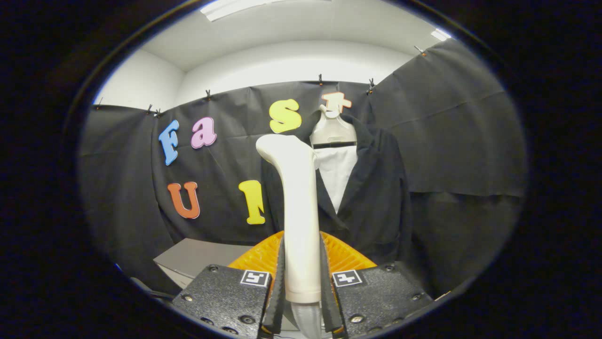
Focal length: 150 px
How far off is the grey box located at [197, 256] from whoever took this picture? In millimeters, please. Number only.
393
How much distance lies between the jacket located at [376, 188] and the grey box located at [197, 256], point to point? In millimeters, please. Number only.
709
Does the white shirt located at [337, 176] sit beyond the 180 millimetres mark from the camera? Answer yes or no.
yes
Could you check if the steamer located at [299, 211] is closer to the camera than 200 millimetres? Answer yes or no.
yes
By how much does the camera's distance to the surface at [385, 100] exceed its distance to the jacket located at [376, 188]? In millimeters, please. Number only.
349
